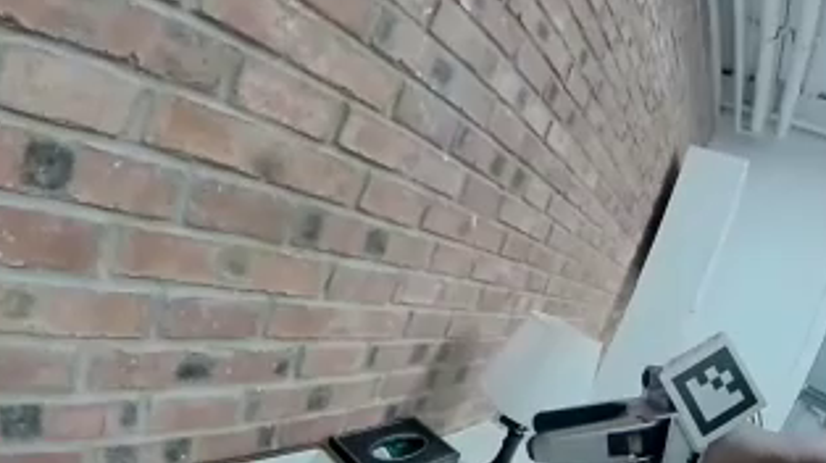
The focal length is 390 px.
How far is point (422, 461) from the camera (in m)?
0.60
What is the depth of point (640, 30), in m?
0.93
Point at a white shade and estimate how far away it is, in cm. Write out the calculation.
Pixel: (545, 364)
Edges: (508, 418), (580, 331)
Size in pixels = sqrt((580 - 508)^2 + (418 - 331)^2) = 113 px
True size: about 20.2 cm
Depth = focal length * true size / size in pixels = 390 * 20.2 / 113 = 69.7 cm
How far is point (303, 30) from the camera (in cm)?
33.9
